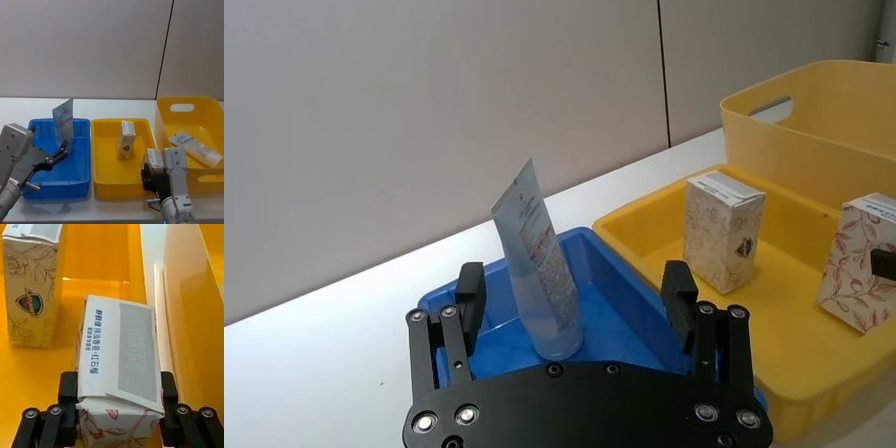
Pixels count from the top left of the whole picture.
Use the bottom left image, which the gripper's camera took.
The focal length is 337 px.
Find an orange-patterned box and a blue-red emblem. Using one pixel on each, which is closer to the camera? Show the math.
Orange-patterned box: pixel (117, 370), depth ≈ 15.1 cm
Blue-red emblem: pixel (29, 302), depth ≈ 23.0 cm
Compare the depths: 15.1 < 23.0
Closer: orange-patterned box
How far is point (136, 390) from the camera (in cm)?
14.7
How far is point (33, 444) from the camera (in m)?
0.142
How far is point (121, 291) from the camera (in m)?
0.319
